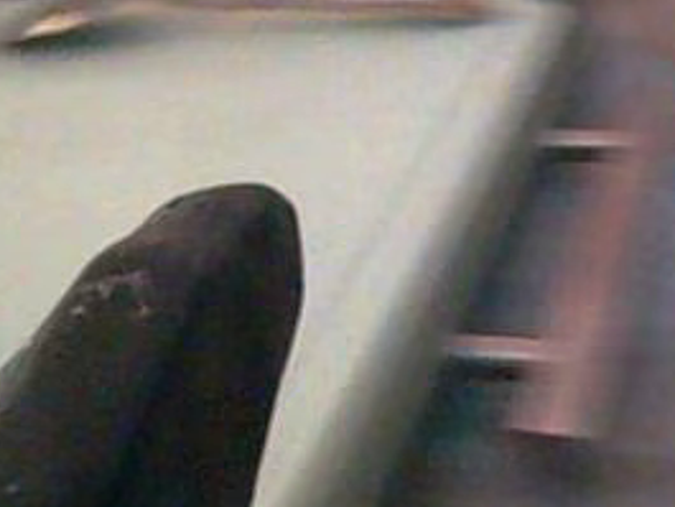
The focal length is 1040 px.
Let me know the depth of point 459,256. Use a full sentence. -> Point 459,256 has a depth from the camera of 22.6 centimetres.
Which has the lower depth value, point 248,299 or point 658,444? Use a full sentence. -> In the depth comparison of point 248,299 and point 658,444, the closer one is point 248,299.
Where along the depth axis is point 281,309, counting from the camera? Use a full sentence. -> The camera is separated from point 281,309 by 10.0 centimetres.
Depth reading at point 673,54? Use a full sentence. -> Point 673,54 lies at roughly 32.5 centimetres from the camera.
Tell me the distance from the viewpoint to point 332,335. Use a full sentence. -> The z-distance from the camera to point 332,335 is 21.0 centimetres.
